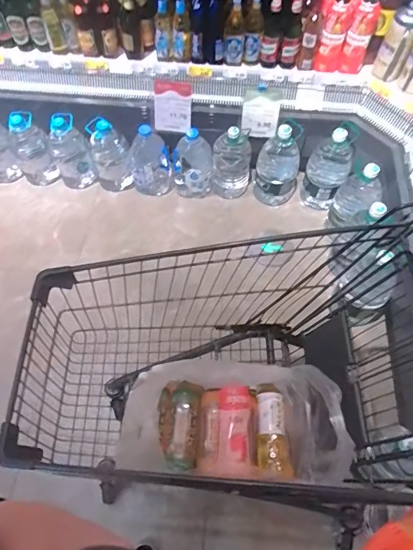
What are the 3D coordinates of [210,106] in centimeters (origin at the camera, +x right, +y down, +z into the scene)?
(1.4, -61.7, 154.3)

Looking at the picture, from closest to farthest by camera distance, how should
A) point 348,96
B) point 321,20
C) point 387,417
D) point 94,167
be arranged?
point 387,417 → point 321,20 → point 348,96 → point 94,167

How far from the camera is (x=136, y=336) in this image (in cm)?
104.9

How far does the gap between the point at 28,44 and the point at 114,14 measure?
0.391m

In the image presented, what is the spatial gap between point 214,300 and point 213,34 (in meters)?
1.029

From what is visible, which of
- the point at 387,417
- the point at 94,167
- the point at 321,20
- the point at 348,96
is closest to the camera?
the point at 387,417

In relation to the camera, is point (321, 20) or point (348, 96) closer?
point (321, 20)

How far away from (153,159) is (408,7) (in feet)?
3.329

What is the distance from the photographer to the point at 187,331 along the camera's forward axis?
3.503 ft

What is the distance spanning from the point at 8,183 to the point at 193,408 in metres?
1.345

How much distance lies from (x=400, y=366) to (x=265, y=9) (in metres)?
1.220

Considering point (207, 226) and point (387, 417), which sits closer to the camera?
point (387, 417)

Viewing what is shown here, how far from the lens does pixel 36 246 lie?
5.416 feet

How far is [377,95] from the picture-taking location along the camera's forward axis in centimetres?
152.2

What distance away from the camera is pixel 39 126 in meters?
1.616

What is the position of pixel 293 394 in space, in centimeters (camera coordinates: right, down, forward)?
(19.8, 27.2, 96.2)

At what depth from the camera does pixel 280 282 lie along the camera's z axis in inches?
35.91

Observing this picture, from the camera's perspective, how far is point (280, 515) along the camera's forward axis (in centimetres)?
121.7

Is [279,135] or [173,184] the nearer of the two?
[279,135]

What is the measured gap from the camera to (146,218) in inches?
68.16

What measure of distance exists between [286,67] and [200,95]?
0.334 metres

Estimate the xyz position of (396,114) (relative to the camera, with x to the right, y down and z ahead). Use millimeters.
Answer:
(682, -577, 1511)

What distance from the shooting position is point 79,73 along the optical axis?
1576 millimetres
